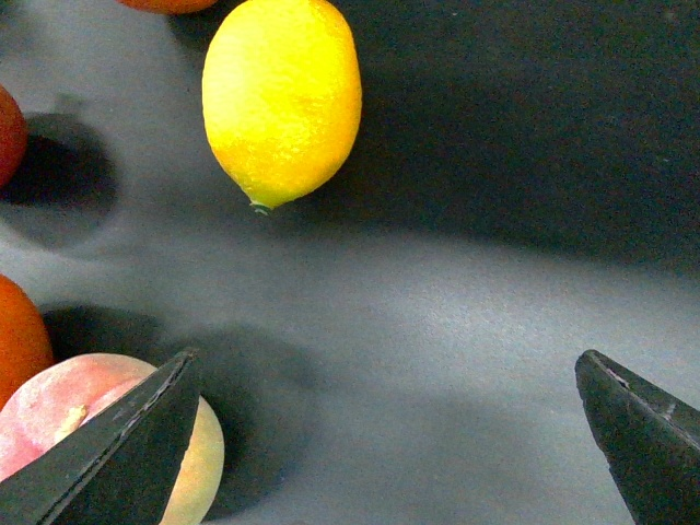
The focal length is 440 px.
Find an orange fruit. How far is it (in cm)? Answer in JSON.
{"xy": [16, 340], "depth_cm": 18.0}
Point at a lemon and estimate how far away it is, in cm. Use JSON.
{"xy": [281, 98], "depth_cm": 15.5}
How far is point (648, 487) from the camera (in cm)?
8.0
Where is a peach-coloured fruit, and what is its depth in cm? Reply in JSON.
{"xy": [66, 416], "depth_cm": 14.5}
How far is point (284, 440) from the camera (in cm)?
19.6
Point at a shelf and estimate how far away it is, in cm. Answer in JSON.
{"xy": [492, 275], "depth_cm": 19.4}
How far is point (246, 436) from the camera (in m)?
0.199
